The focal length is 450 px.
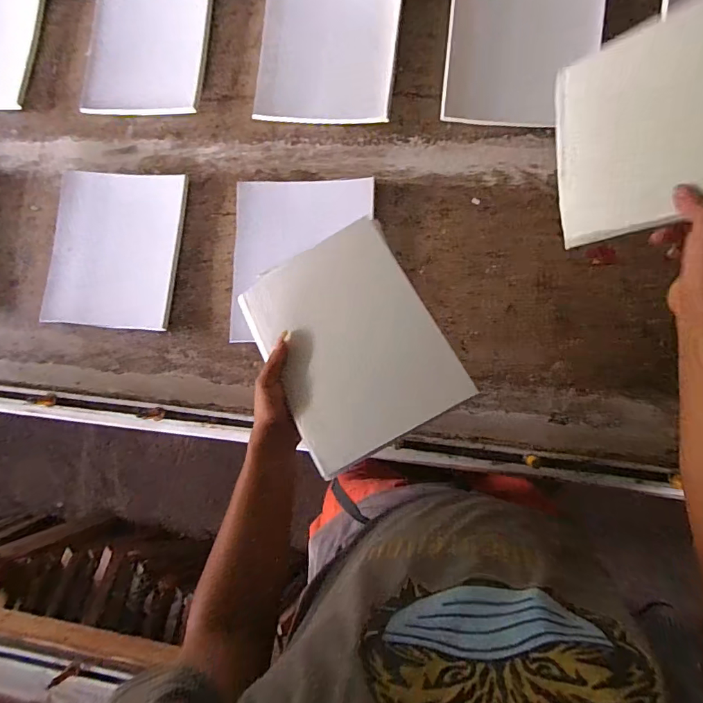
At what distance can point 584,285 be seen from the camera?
0.68 metres

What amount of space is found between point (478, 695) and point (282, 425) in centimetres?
35.7

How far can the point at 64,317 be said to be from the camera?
0.78m

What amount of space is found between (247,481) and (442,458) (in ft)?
0.93

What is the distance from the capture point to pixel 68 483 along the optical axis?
1457 mm

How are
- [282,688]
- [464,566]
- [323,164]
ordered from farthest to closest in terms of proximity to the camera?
[323,164] → [464,566] → [282,688]

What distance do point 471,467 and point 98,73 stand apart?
0.92m

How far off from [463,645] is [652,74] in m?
0.65

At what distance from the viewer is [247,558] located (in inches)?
20.02

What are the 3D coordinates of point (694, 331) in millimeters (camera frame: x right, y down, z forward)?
(321, -18, 425)

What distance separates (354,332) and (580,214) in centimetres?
29.8

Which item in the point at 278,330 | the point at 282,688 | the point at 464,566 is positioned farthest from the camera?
the point at 278,330

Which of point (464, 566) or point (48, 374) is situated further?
point (48, 374)

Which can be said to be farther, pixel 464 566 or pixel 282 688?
pixel 464 566

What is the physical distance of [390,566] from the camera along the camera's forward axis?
0.41 meters

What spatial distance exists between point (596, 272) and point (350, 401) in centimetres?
43.4

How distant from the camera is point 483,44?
0.71m

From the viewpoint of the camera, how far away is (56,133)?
2.660ft

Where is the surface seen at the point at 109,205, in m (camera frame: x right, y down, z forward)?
(-0.403, -0.243, 0.756)

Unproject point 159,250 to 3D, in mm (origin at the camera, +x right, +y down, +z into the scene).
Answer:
(-320, -168, 757)

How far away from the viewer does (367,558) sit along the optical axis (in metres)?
0.43

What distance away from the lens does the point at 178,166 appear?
786 millimetres

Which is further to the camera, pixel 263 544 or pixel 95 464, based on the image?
pixel 95 464
